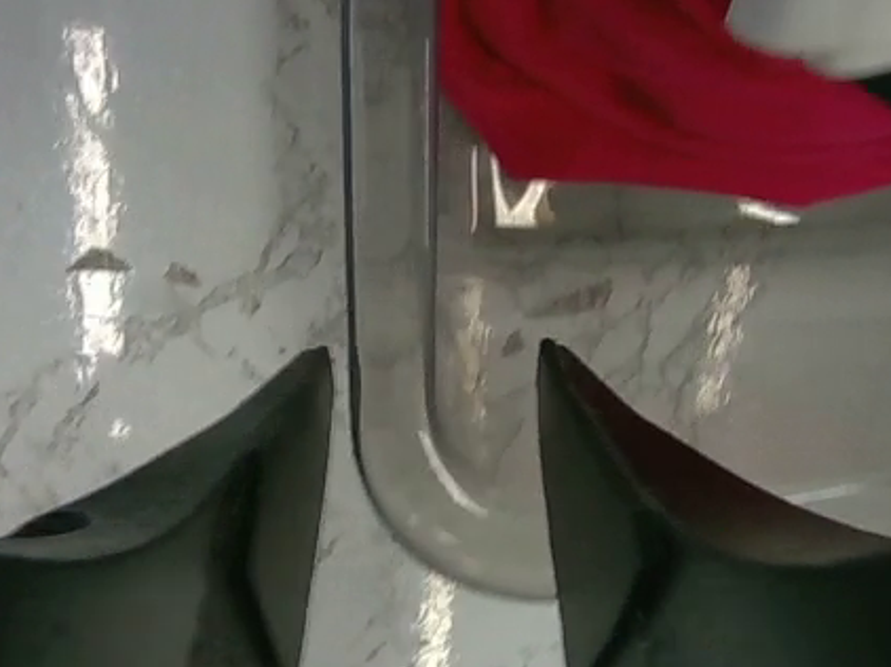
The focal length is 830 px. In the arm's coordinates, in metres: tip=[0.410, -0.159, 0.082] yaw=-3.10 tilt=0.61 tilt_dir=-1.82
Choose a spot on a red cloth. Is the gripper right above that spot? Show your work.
Red cloth: pixel (590, 60)
Where the gripper would land: (430, 368)
Offset right in the picture ≈ 0.041 m
Offset up in the picture ≈ 0.051 m
Picture right, in the arm's axes = (cos(yaw), sin(yaw)) = (cos(-3.10), sin(-3.10)) = (-0.999, -0.042)
Picture up, in the arm's axes = (-sin(yaw), cos(yaw)) = (0.042, -0.999)
Move = offset right × picture right + offset up × picture up = 0.041 × (-0.999, -0.042) + 0.051 × (0.042, -0.999) = (-0.039, -0.053) m
Target = tip + move = (0.410, -0.159) + (-0.039, -0.053) = (0.371, -0.212) m
Length of the move = √((-0.039)² + (-0.053)²) = 0.066 m
Lined up (within 0.02 m)? 0.066 ≥ 0.02, so no
